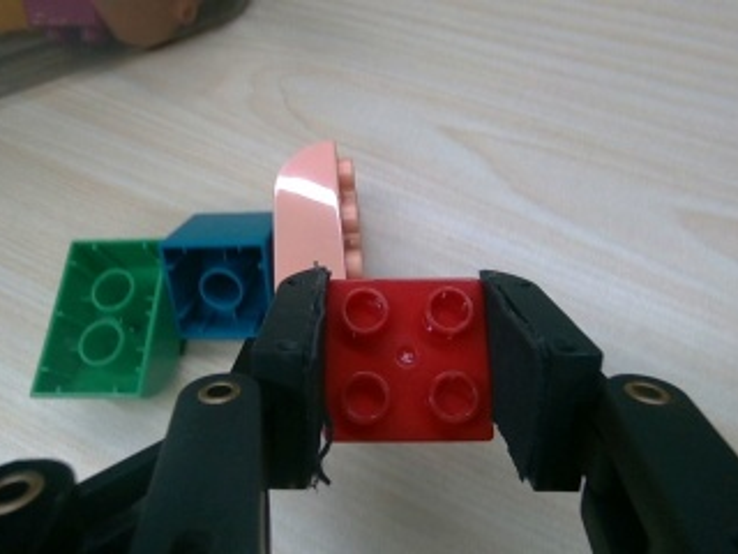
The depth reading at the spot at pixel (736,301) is 15.8cm.
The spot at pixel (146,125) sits 20.1cm from the camera.
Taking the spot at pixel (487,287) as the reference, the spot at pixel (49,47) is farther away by 12.5cm.
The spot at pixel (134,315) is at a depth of 14.6cm.
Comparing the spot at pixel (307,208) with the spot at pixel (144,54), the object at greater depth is the spot at pixel (144,54).
